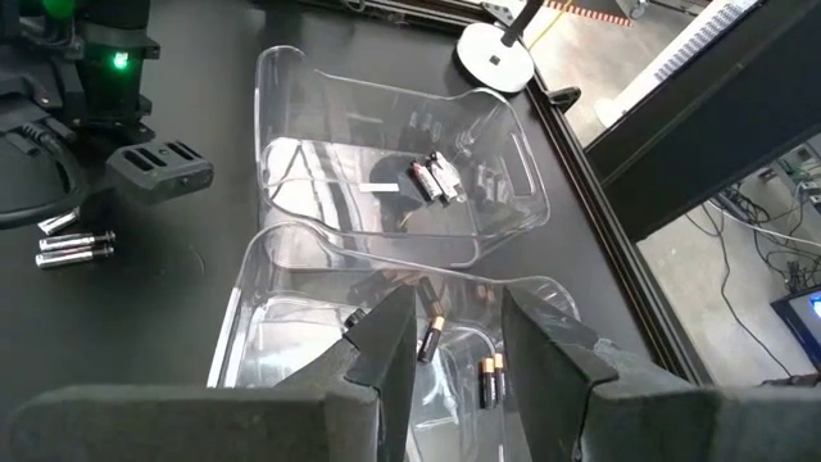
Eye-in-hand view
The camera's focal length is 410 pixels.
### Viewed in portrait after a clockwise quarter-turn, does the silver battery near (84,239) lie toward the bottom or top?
Top.

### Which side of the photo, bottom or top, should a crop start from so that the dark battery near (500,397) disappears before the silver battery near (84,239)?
Bottom.

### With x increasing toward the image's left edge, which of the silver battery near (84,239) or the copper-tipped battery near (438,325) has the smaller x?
The copper-tipped battery.

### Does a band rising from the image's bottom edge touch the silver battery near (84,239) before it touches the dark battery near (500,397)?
No.

